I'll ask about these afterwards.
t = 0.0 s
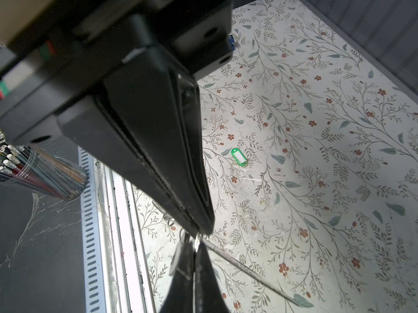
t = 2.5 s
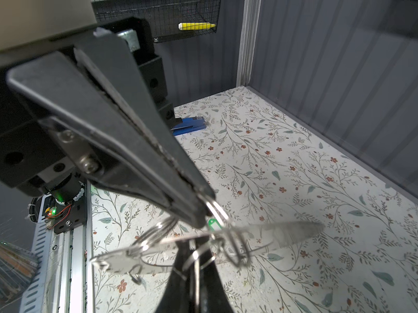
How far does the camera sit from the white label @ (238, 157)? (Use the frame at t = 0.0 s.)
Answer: The camera is 0.430 metres from the white label @ (238, 157).
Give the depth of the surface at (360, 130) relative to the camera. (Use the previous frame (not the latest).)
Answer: Close to 0.438 metres.
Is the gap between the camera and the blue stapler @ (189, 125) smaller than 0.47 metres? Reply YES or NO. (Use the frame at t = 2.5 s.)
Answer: NO
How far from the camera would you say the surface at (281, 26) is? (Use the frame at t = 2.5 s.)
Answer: I'd say 0.631 metres.
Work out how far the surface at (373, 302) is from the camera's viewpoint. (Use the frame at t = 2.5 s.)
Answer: Depth: 0.328 metres.
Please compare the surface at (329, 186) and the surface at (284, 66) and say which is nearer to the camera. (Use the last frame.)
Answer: It's the surface at (329, 186).
